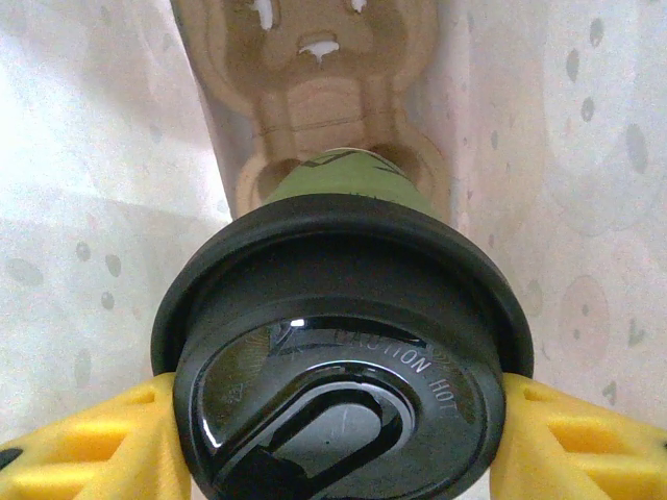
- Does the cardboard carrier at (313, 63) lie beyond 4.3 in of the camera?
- Yes
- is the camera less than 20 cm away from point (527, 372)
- Yes
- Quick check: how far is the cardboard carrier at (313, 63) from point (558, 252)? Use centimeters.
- Close to 14.2 cm.
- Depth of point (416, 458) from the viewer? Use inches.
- 3.3 in.
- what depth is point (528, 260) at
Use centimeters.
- About 13.4 cm from the camera.
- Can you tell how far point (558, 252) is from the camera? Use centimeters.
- About 11.5 cm.
